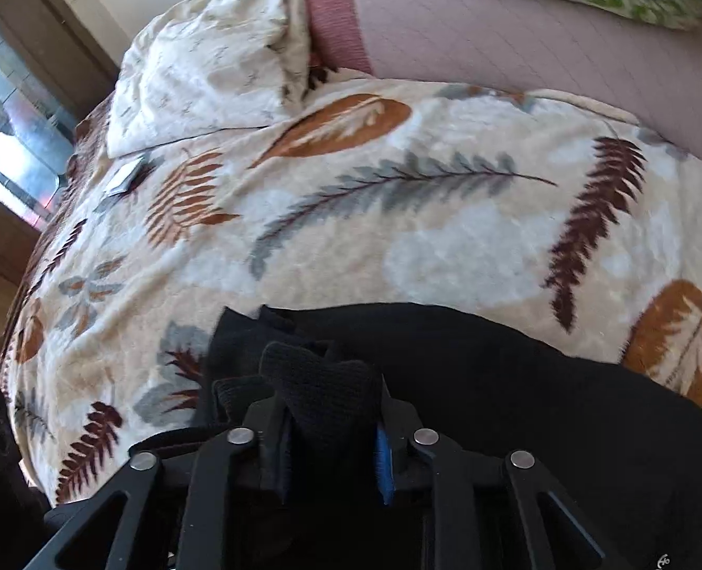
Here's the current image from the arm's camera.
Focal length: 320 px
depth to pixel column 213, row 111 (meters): 0.340
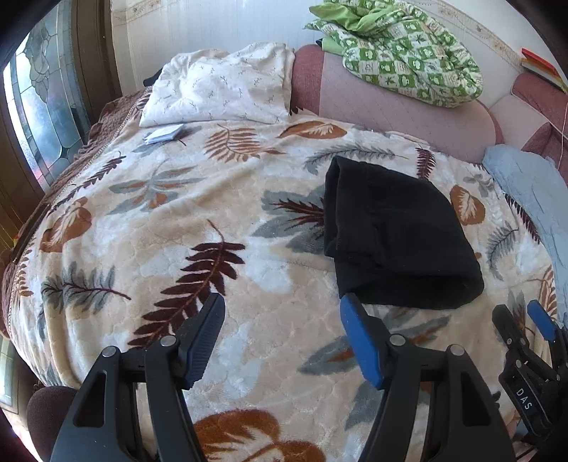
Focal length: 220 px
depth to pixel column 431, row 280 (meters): 0.184
